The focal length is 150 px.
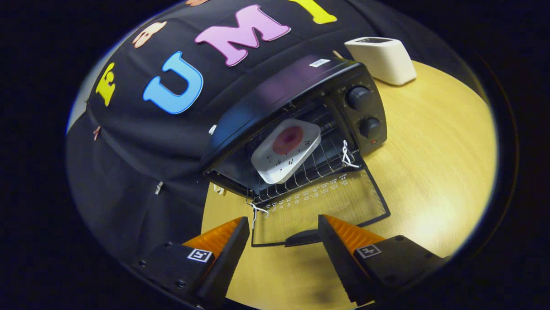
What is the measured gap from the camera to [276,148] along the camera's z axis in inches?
12.38

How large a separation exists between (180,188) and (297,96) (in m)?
0.928

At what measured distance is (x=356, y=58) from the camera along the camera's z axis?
34.7 centimetres

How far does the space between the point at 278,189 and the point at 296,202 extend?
5.0 cm

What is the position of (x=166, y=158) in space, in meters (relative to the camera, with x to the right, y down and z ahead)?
(-0.652, 0.020, 0.712)

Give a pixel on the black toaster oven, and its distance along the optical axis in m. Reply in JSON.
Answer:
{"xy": [279, 106], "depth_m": 0.168}

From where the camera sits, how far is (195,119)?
65.4 cm

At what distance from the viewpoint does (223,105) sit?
2.103 feet

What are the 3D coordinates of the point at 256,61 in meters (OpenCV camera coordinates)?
(-0.089, -0.470, 0.522)

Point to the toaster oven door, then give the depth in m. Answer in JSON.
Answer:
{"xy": [320, 206], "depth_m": 0.257}

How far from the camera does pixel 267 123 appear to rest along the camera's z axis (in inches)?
7.12

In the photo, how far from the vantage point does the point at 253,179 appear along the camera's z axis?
342 millimetres

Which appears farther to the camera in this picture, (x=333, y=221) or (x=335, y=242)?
(x=333, y=221)

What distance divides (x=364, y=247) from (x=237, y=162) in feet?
1.014

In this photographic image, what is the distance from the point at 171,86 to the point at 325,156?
29.72 inches

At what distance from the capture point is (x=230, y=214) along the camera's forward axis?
1.398 ft

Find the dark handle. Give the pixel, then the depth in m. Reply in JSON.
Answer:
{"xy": [302, 237], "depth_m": 0.236}

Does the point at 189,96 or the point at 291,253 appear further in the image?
the point at 189,96

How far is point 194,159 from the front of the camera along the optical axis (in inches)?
30.77

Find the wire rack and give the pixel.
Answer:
(316, 167)

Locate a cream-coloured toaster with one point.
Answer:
(383, 59)

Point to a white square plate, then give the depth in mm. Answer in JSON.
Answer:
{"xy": [286, 149], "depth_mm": 292}
